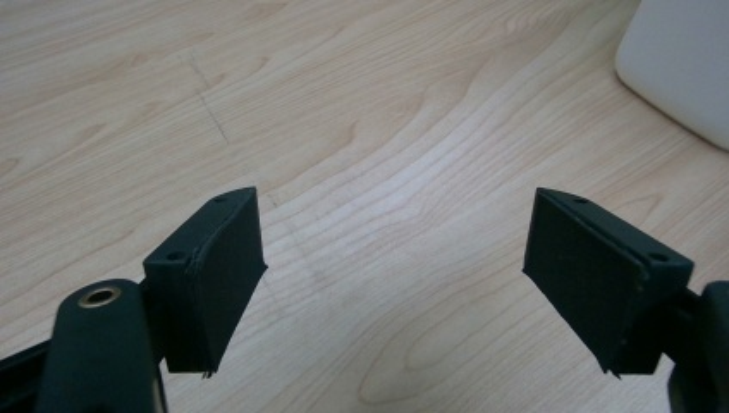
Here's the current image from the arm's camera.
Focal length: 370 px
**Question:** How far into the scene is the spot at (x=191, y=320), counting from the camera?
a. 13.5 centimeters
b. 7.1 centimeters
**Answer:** b

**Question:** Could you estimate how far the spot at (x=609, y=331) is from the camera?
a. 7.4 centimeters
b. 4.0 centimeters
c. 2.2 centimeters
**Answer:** a

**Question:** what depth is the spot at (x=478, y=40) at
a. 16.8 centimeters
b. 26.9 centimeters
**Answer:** b

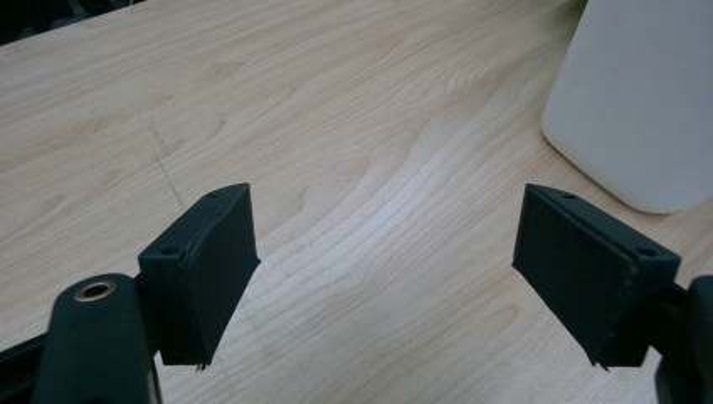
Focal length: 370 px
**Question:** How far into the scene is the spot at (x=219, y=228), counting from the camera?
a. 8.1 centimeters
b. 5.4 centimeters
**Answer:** a

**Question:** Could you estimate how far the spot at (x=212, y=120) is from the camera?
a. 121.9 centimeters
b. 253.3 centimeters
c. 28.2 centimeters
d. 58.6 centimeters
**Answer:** c

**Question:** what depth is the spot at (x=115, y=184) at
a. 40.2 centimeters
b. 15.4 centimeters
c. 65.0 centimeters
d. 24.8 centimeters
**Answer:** d

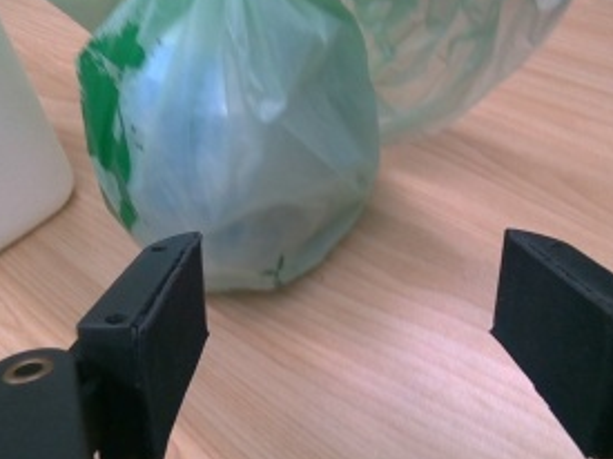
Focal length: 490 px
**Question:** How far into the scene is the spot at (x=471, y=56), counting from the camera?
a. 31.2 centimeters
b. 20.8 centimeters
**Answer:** b

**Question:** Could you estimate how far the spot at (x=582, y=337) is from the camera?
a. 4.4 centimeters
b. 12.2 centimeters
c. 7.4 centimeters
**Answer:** c

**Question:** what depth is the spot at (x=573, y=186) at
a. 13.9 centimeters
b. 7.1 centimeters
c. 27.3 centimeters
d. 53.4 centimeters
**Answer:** c

